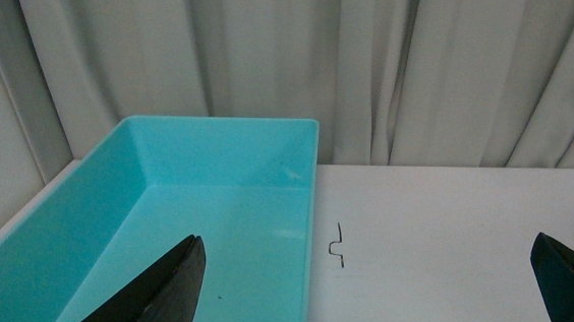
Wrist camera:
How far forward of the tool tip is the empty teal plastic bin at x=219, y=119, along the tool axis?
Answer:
15.0 inches
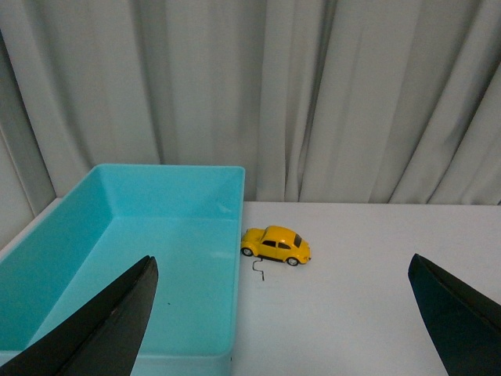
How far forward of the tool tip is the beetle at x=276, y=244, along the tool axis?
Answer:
11.1 inches
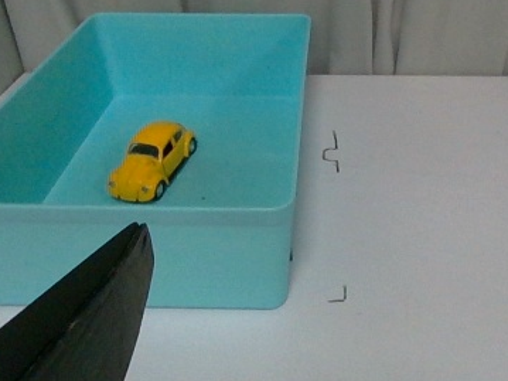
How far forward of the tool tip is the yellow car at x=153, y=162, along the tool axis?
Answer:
12.1 inches
